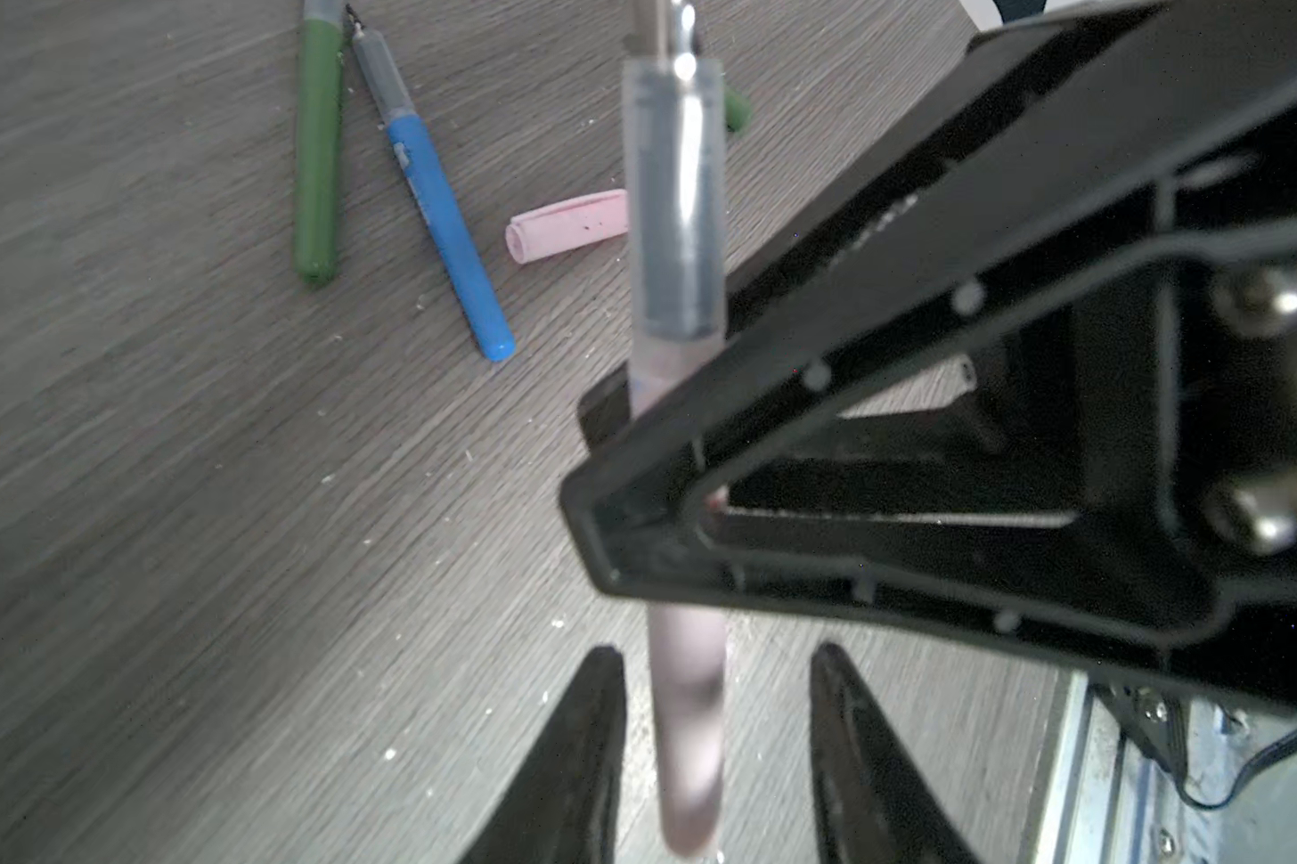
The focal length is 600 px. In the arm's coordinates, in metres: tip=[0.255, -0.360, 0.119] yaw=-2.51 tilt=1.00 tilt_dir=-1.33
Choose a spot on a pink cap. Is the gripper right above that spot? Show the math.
Pink cap: pixel (570, 227)
Where the gripper would land: (528, 661)
Offset right in the picture ≈ -0.005 m (measured parallel to the ground, though from here the point appears right of the landing spot)
Offset up in the picture ≈ 0.131 m
Picture right, in the arm's axes = (cos(yaw), sin(yaw)) = (cos(-2.51), sin(-2.51)) = (-0.807, -0.590)
Picture up, in the arm's axes = (-sin(yaw), cos(yaw)) = (0.590, -0.807)
Move = offset right · picture right + offset up · picture up = -0.005 · (-0.807, -0.590) + 0.131 · (0.590, -0.807) = (0.081, -0.103) m
New position = tip + move = (0.255, -0.360) + (0.081, -0.103) = (0.336, -0.463) m
Distance to move = √(0.081² + (-0.103)²) = 0.131 m
Lined up (within 0.02 m)? 0.131 ≥ 0.02, so no
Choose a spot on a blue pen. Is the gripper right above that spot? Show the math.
Blue pen: pixel (440, 219)
Where the gripper would land: (528, 661)
Offset right in the picture ≈ -0.047 m
Offset up in the picture ≈ 0.120 m
Picture right, in the arm's axes = (cos(yaw), sin(yaw)) = (cos(-2.51), sin(-2.51)) = (-0.807, -0.590)
Picture up, in the arm's axes = (-sin(yaw), cos(yaw)) = (0.590, -0.807)
Move = offset right · picture right + offset up · picture up = -0.047 · (-0.807, -0.590) + 0.120 · (0.590, -0.807) = (0.109, -0.069) m
New position = tip + move = (0.255, -0.360) + (0.109, -0.069) = (0.364, -0.429) m
Distance to move = √(0.109² + (-0.069)²) = 0.129 m
Lined up (within 0.02 m)? 0.129 ≥ 0.02, so no
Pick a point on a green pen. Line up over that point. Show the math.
Green pen: pixel (318, 154)
Where the gripper would land: (528, 661)
Offset right in the picture ≈ -0.082 m
Offset up in the picture ≈ 0.130 m
Picture right, in the arm's axes = (cos(yaw), sin(yaw)) = (cos(-2.51), sin(-2.51)) = (-0.807, -0.590)
Picture up, in the arm's axes = (-sin(yaw), cos(yaw)) = (0.590, -0.807)
Move = offset right · picture right + offset up · picture up = -0.082 · (-0.807, -0.590) + 0.130 · (0.590, -0.807) = (0.143, -0.057) m
New position = tip + move = (0.255, -0.360) + (0.143, -0.057) = (0.398, -0.417) m
Distance to move = √(0.143² + (-0.057)²) = 0.154 m
Lined up to begin with (within 0.02 m)? 0.154 ≥ 0.02, so no
